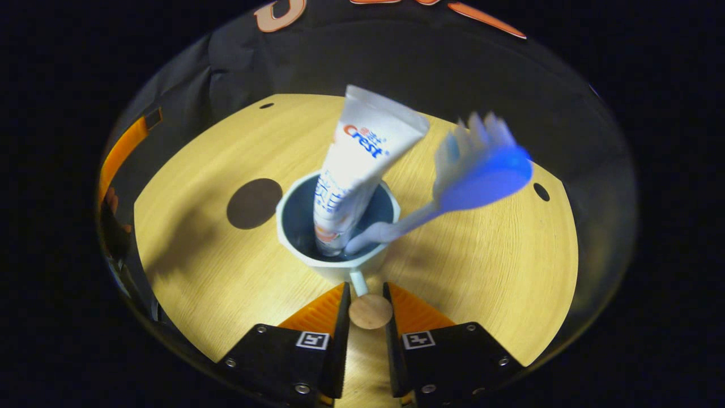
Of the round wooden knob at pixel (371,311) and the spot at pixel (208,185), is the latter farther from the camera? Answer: yes
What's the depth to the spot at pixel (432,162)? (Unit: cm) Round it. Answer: I'd estimate 32 centimeters.
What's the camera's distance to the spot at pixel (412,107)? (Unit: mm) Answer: Estimated at 416 millimeters.
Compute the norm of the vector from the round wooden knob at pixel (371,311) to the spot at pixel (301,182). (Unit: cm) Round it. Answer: It comes to 12 centimeters.
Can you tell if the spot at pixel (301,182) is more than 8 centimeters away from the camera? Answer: yes
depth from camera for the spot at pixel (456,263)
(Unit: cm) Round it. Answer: It's about 21 centimeters away.
